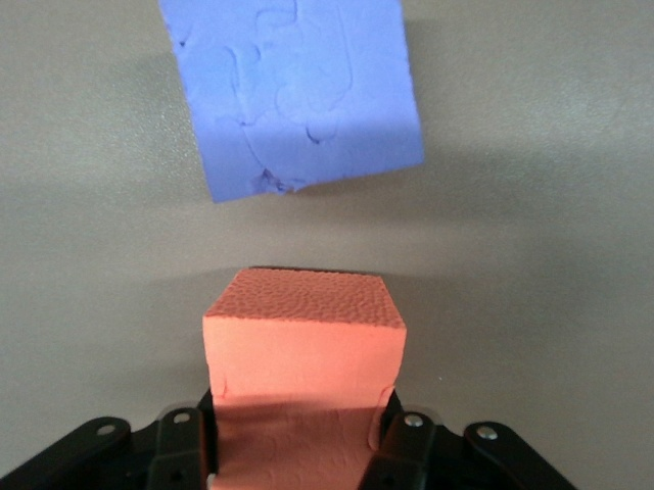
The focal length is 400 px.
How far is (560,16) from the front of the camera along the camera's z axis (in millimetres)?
153

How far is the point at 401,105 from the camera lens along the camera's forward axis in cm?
10.7

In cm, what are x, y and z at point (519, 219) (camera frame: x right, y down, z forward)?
(8.2, -1.3, 17.1)

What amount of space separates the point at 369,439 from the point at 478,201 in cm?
10.5

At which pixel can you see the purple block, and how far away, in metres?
[296,93], 0.106 metres

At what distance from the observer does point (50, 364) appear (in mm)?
182

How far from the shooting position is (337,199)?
0.168 meters

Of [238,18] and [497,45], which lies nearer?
[238,18]

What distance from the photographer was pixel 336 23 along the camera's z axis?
4.04 inches

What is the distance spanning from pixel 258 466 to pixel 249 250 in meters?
0.083

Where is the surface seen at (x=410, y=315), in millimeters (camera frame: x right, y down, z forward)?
(36, 30, 180)

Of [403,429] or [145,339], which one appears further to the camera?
[145,339]

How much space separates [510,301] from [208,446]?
0.137 m

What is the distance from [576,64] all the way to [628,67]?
21mm

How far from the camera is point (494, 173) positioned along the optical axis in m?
0.166

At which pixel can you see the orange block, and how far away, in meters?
(302, 346), 0.119 meters

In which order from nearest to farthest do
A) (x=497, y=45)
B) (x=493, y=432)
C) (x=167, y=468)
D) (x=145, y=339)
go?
1. (x=167, y=468)
2. (x=493, y=432)
3. (x=497, y=45)
4. (x=145, y=339)

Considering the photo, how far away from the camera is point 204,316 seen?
0.115m

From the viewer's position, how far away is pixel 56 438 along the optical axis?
191 millimetres
